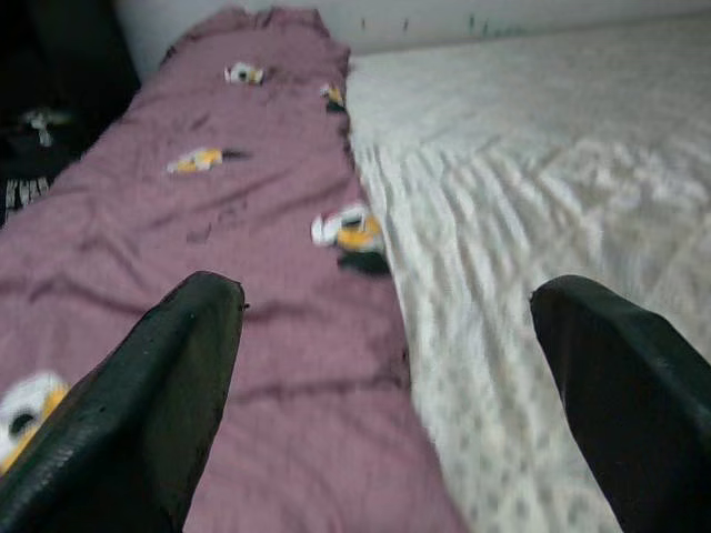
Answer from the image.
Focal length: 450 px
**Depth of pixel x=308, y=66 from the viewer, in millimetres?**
1063

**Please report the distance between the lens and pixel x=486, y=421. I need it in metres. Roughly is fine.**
0.31

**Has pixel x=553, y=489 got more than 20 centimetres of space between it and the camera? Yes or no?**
yes

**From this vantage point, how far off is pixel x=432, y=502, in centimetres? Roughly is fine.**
25

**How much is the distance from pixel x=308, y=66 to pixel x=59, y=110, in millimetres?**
593

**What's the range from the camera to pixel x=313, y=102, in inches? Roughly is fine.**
33

